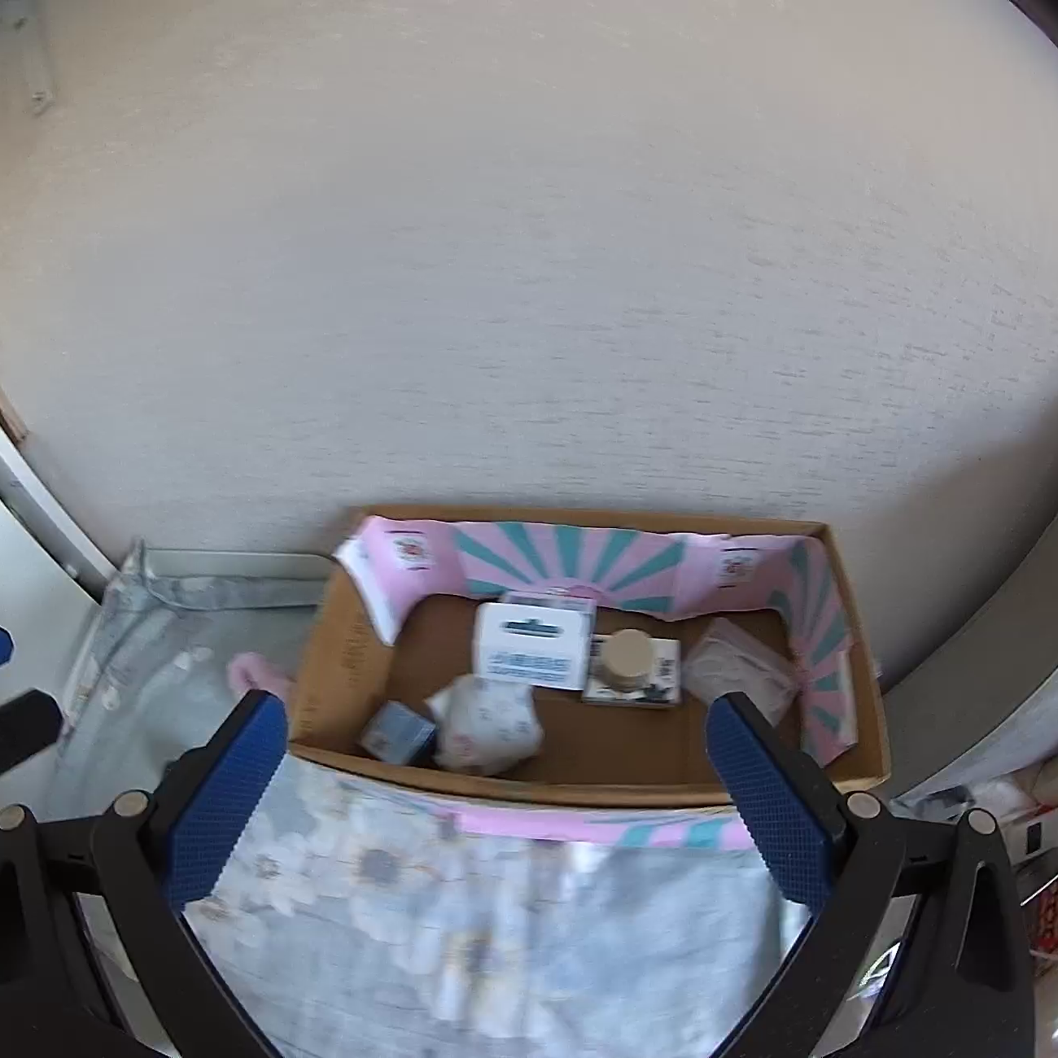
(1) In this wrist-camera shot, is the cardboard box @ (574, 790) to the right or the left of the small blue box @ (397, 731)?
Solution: right
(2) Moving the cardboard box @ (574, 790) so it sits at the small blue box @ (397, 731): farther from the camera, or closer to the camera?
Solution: farther
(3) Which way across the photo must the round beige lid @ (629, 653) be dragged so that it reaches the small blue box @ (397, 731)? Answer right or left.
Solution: left
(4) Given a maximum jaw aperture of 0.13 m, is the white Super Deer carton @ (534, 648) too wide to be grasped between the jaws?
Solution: no
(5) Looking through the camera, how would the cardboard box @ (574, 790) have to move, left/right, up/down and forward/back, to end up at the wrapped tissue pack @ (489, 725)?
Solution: 0.036 m to the left, 0.001 m up, 0.086 m forward
